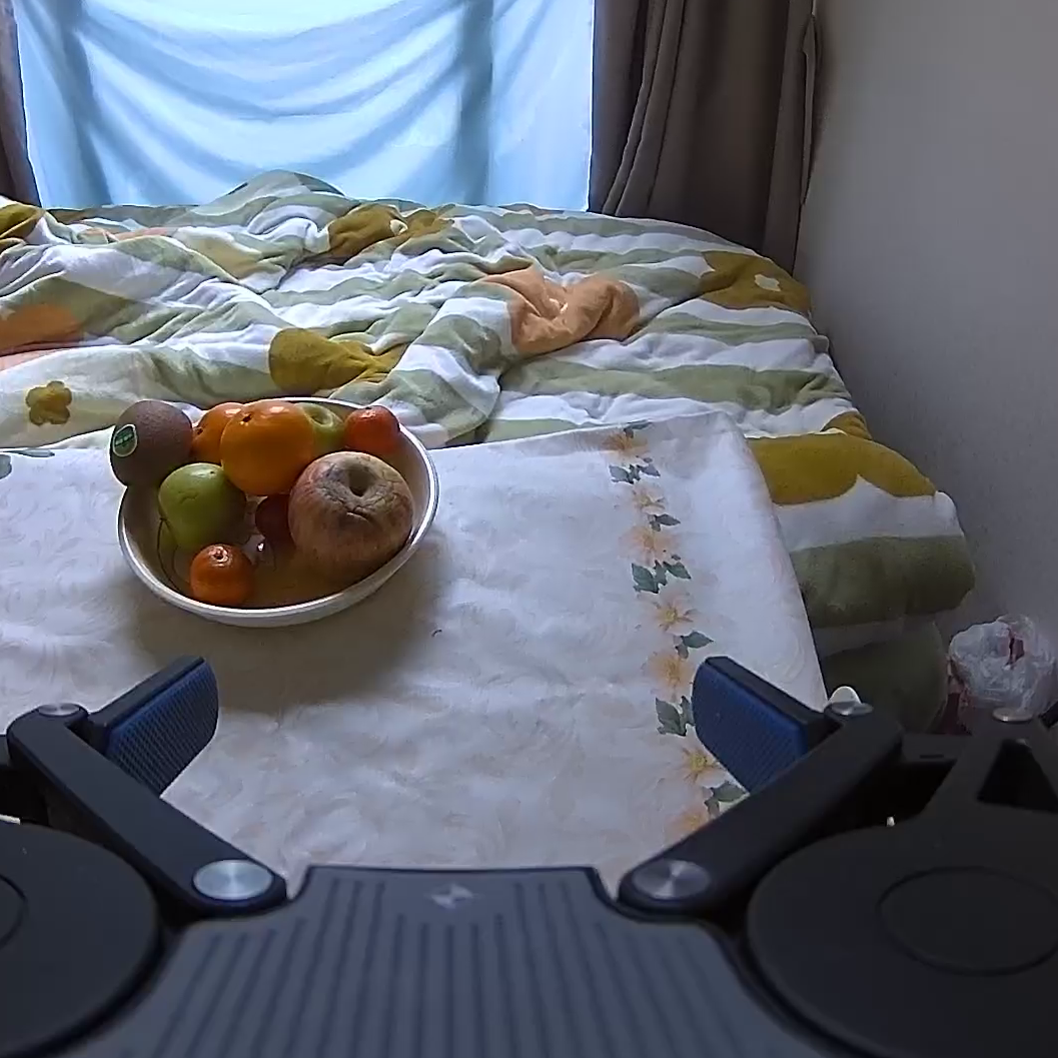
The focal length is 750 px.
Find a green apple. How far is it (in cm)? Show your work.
Location: (199, 503)
Endpoints: (183, 466), (218, 541)
Apparent span = √((218 − 183)² + (541 − 466)²) = 83 px
Real span ≈ 4.8 cm
Depth = focal length × real span ÷ apparent span = 750 × 4.8 ÷ 83 = 43.4 cm
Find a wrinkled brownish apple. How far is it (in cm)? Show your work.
Location: (352, 512)
Endpoints: (297, 548), (401, 476)
Apparent span = √((401 − 297)² + (548 − 476)²) = 126 px
Real span ≈ 6.9 cm
Depth = focal length × real span ÷ apparent span = 750 × 6.9 ÷ 126 = 41.1 cm
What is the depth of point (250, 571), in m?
0.40
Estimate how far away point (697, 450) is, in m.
0.51
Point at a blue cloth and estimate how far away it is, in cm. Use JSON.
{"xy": [298, 61], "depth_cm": 137.9}
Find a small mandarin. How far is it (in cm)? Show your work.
Location: (221, 573)
Endpoints: (218, 605), (221, 544)
Apparent span = √((221 − 218)² + (605 − 544)²) = 61 px
Real span ≈ 3.4 cm
Depth = focal length × real span ÷ apparent span = 750 × 3.4 ÷ 61 = 41.8 cm
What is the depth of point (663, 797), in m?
0.32
